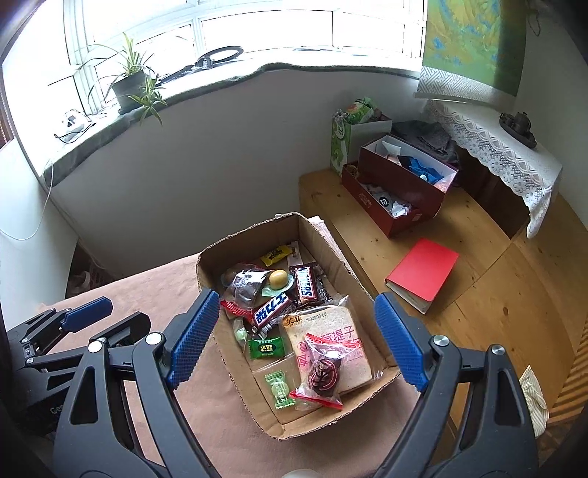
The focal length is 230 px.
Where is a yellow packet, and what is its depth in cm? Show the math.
Location: (274, 256)
Endpoints: (263, 262), (290, 247)
Size in pixels = √((290 - 263)² + (262 - 247)²) = 31 px
True size ≈ 4.9 cm
Distance from the camera = focal length × true size / size in pixels = 230 × 4.9 / 31 = 36.4 cm
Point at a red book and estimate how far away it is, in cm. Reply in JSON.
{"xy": [417, 279], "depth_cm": 53.6}
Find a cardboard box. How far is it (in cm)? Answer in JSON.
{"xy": [380, 171], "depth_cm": 67.5}
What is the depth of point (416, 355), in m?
0.07
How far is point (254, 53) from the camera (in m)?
1.03
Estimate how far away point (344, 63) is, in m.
0.63
